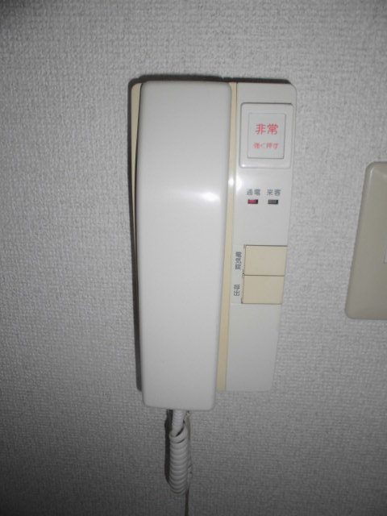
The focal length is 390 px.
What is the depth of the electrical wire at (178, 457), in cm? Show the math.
Endpoints: (179, 410), (179, 494)
True size ≈ 7.0 cm
Apparent size = 494 - 410 = 84 px
Depth = focal length × true size / apparent size = 390 × 7.0 / 84 = 32.5 cm
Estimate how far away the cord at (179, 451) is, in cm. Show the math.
Endpoints: (179, 409), (179, 494)
True size ≈ 7.0 cm
Apparent size = 494 - 409 = 85 px
Depth = focal length × true size / apparent size = 390 × 7.0 / 85 = 32.1 cm
